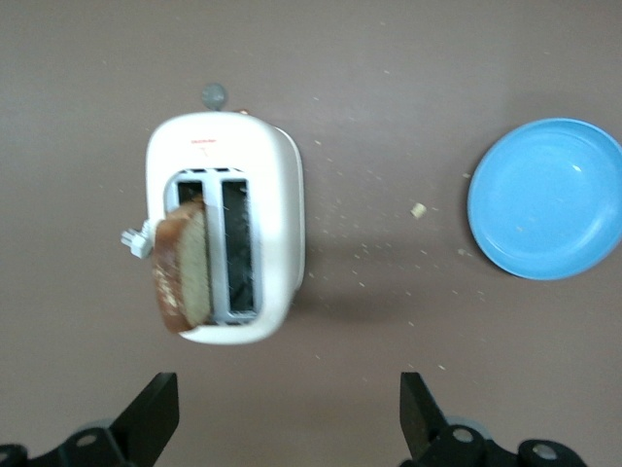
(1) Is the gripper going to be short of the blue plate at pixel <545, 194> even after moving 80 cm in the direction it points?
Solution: no
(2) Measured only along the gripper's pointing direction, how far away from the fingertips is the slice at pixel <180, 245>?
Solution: 13.1 cm
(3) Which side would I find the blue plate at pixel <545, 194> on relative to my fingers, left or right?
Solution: right
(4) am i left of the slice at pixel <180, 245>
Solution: no
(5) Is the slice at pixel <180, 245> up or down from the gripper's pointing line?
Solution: up
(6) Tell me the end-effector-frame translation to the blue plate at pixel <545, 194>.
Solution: 30.3 cm to the right, 9.0 cm up, 31.9 cm forward
